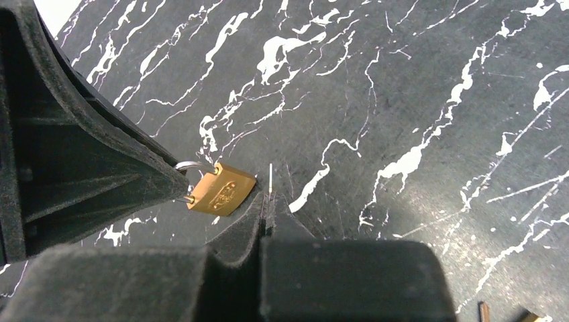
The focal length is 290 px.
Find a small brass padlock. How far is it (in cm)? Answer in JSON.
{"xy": [224, 187], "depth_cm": 19.0}
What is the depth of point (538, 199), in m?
0.150
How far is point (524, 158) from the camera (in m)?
0.156
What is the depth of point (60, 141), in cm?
10.1
